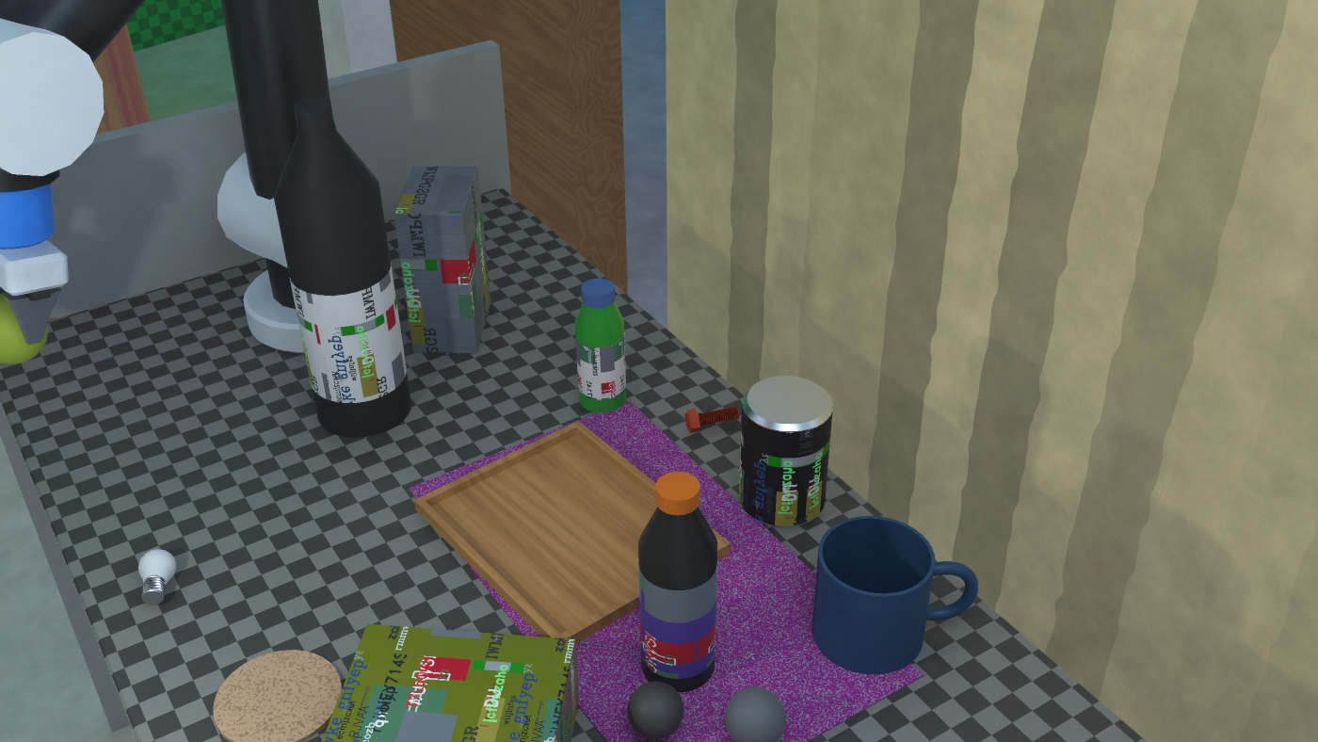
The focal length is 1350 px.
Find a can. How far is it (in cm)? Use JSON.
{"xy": [784, 450], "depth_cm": 107.9}
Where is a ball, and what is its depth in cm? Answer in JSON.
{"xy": [755, 716], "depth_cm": 92.2}
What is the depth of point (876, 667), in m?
0.996
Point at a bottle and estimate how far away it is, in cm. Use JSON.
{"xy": [342, 279], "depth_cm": 114.1}
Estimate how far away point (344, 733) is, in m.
0.882
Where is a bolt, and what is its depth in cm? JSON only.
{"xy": [709, 417], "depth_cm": 123.9}
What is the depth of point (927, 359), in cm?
143.7
